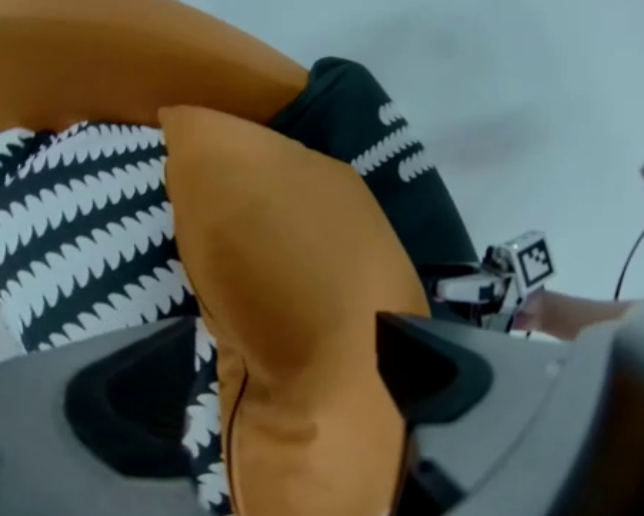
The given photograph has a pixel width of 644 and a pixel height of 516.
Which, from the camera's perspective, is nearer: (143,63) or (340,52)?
(143,63)

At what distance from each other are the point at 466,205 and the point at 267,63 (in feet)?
1.779

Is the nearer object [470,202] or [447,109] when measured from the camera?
[447,109]

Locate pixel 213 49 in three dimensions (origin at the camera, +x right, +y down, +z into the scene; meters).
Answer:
(-0.121, -0.250, 0.161)

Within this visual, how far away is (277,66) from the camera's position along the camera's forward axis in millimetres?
282

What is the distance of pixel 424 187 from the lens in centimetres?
46.2

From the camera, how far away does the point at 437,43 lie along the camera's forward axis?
32.9 centimetres

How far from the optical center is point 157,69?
13.1 centimetres

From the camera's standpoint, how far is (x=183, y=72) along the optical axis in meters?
0.157

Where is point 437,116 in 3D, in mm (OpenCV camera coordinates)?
(288, -314, 423)

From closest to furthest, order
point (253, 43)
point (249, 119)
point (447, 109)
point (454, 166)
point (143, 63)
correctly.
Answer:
1. point (143, 63)
2. point (253, 43)
3. point (249, 119)
4. point (447, 109)
5. point (454, 166)

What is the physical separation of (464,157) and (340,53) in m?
0.401

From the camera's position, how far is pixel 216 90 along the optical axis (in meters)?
0.221

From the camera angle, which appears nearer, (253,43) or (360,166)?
(253,43)

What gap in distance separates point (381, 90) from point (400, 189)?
0.239 m

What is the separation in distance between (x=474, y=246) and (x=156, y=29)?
738 mm

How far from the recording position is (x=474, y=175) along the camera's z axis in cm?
45.8

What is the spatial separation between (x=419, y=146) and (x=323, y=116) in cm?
23.1

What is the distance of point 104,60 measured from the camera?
0.262ft

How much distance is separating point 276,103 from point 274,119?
5.2 cm

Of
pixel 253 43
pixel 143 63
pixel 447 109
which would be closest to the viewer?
pixel 143 63

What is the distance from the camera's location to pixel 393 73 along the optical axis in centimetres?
39.9

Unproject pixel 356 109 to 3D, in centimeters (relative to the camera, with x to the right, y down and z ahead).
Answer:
(8.9, -32.4, 41.2)
